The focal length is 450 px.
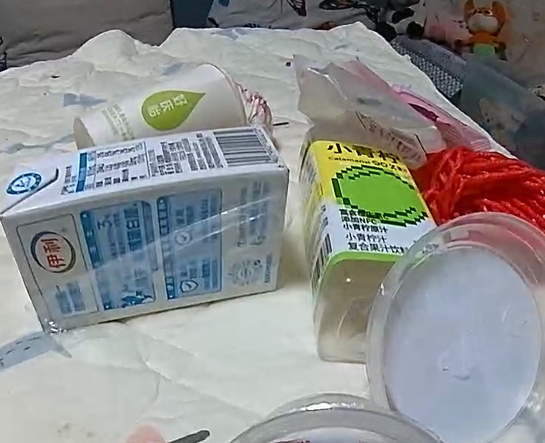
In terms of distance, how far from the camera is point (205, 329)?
18.1cm

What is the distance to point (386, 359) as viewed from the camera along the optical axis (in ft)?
0.454

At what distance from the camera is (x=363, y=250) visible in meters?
0.160

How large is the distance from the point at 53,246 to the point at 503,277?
16.6 cm

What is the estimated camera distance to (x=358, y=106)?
0.691 feet

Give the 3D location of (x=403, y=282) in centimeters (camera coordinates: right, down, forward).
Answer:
(4.4, 1.9, 14.6)

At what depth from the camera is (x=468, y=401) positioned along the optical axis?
0.468ft

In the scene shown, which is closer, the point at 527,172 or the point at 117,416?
the point at 117,416

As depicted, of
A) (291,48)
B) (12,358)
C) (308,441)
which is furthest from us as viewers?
(291,48)

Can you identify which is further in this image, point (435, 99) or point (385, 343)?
point (435, 99)

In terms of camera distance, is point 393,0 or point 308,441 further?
point 393,0

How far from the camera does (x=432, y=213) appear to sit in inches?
9.34

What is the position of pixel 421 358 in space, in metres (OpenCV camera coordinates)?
(0.050, 0.045, 0.141)

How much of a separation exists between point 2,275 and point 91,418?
0.336ft

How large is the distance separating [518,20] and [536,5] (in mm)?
93

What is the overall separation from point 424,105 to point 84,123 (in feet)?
0.734

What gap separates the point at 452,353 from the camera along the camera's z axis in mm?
144

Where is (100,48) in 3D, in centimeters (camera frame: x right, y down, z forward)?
(-21.5, -23.0, 51.7)

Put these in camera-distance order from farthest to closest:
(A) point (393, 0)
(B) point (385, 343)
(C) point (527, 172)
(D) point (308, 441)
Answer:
(A) point (393, 0)
(C) point (527, 172)
(B) point (385, 343)
(D) point (308, 441)

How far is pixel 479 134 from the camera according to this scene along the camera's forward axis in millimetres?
333

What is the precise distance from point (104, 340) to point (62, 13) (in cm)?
149.6

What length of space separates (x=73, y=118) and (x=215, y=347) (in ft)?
0.902

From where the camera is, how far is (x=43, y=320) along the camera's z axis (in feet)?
0.553
